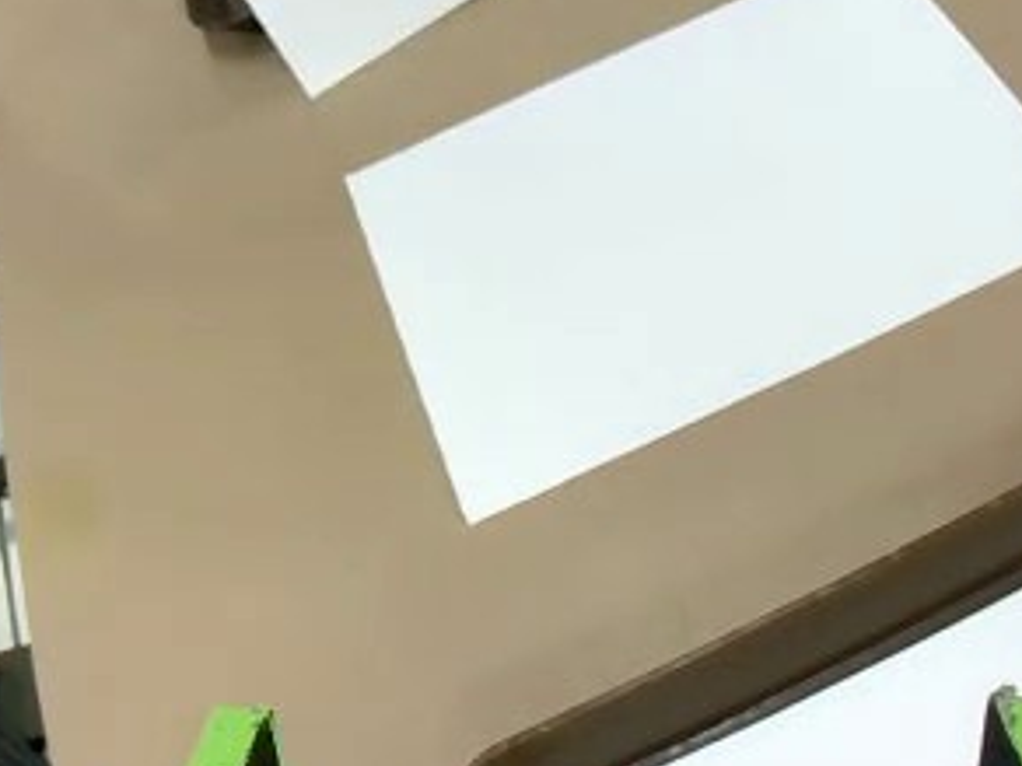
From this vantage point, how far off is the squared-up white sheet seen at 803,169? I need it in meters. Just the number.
0.543

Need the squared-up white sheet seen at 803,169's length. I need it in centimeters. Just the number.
29.3

